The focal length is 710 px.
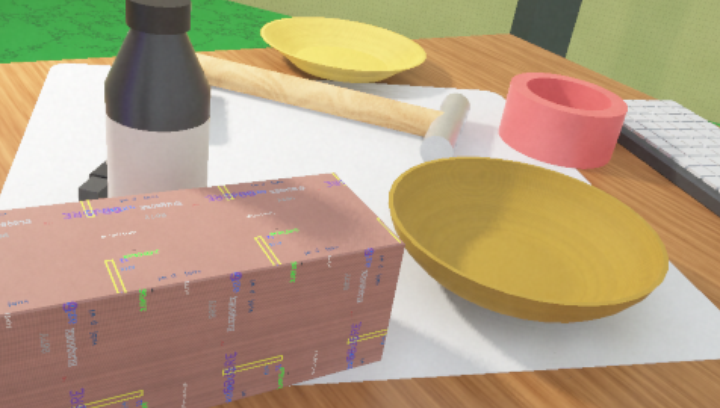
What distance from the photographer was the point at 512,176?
1.622 ft

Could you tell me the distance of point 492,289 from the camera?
13.90 inches

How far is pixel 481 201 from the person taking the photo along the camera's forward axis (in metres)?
0.488

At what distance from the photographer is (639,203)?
0.559 metres

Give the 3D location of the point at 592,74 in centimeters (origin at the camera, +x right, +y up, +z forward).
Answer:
(28.4, 15.8, 86.0)

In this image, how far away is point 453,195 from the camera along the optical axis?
0.482 meters

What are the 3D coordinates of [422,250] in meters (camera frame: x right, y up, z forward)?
(0.034, -0.025, 0.375)

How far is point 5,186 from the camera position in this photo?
0.446 metres

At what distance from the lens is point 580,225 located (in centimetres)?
47.3

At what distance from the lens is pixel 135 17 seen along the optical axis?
33.4 cm

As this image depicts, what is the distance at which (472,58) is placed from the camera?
0.845 meters

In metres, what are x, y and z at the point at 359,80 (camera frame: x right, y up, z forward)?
(0.000, 0.121, 0.699)

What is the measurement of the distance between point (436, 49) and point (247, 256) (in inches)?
24.28

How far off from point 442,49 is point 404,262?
485mm
